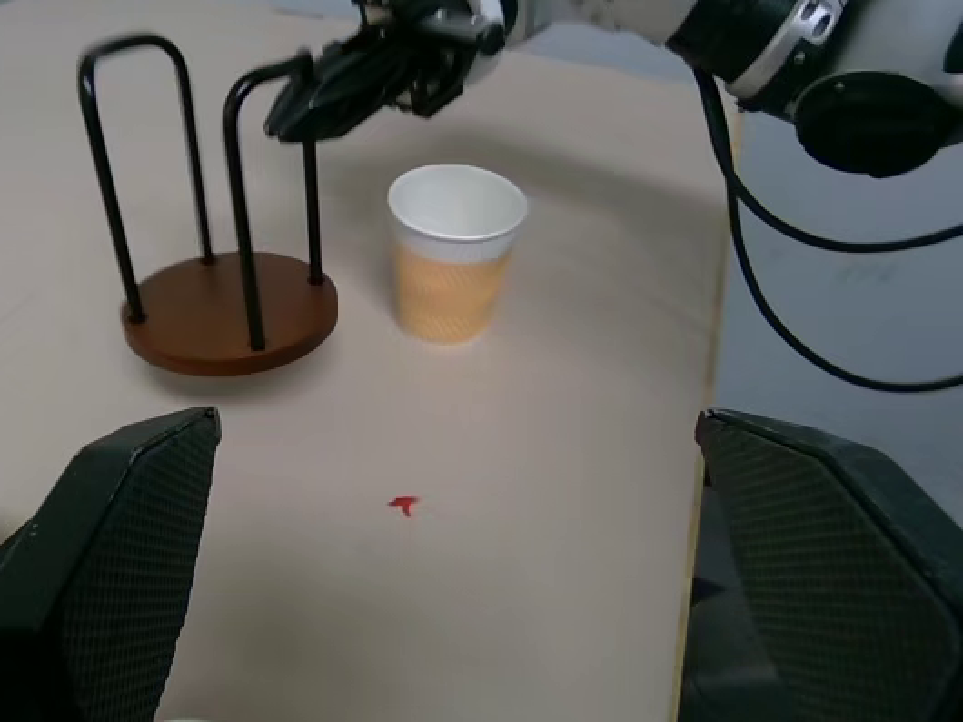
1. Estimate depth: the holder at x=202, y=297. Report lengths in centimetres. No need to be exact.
Roughly 37 cm
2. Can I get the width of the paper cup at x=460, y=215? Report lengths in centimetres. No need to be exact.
Roughly 6 cm
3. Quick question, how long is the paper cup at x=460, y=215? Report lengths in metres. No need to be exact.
Roughly 0.10 m
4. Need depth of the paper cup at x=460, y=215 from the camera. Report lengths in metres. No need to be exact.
Roughly 0.39 m
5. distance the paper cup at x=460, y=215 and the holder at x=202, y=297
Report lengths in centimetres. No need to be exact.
Roughly 15 cm
